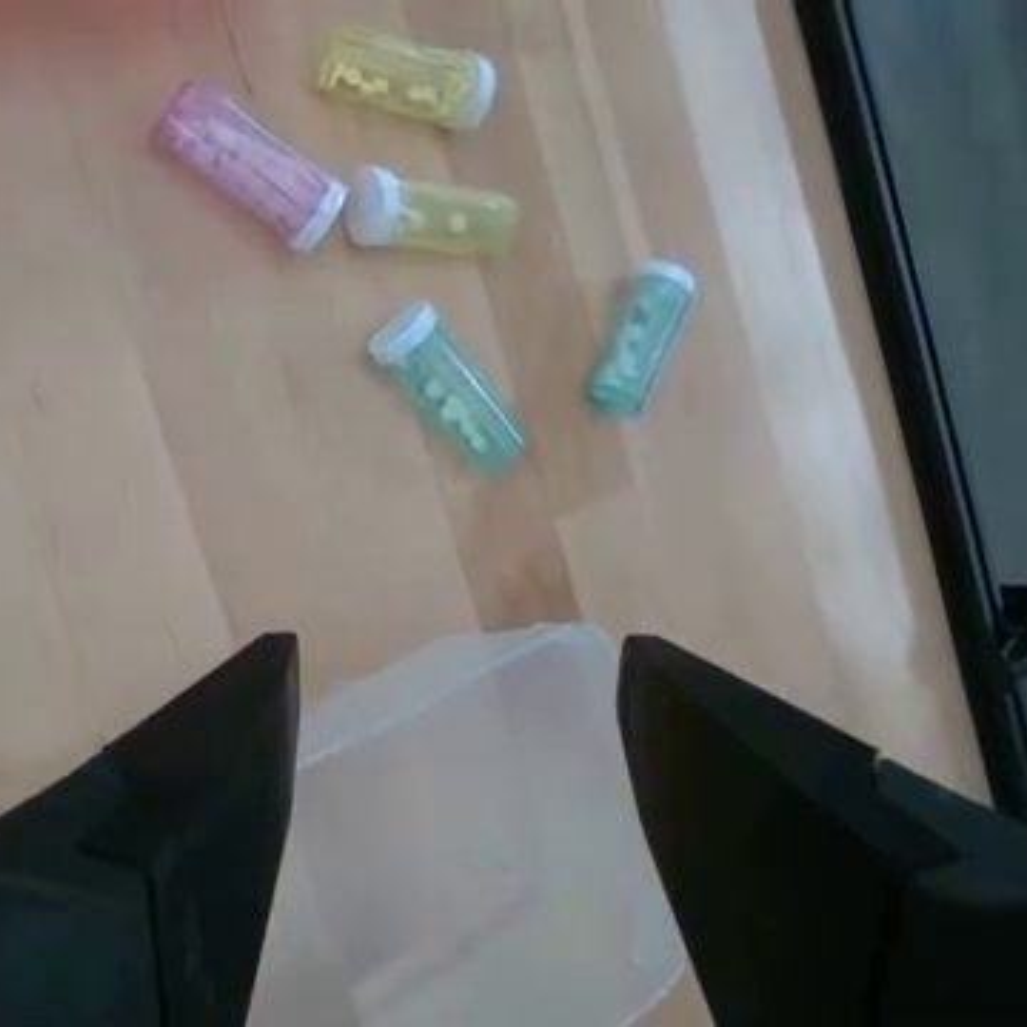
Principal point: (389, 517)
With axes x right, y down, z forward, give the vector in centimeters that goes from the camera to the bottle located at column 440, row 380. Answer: (2.0, -4.7, 32.3)
